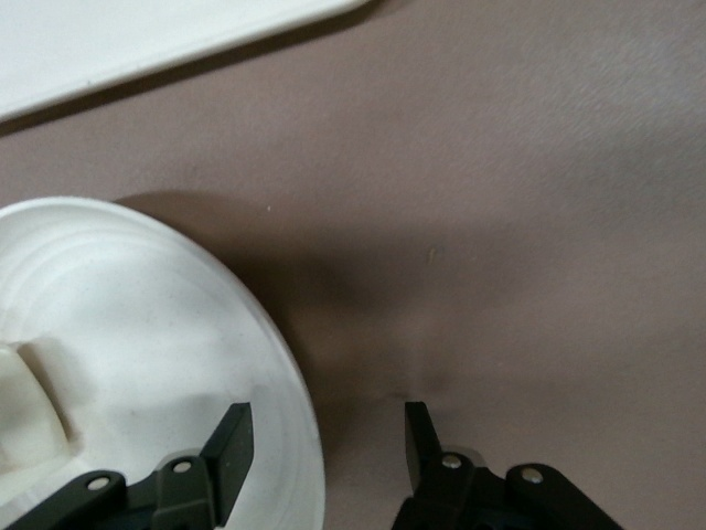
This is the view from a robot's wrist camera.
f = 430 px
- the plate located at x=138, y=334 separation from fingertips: 3.6 inches
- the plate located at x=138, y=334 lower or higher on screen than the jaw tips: higher
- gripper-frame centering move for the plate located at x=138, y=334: left by 3.3 inches, up by 1.1 inches
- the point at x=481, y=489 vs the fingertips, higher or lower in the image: lower
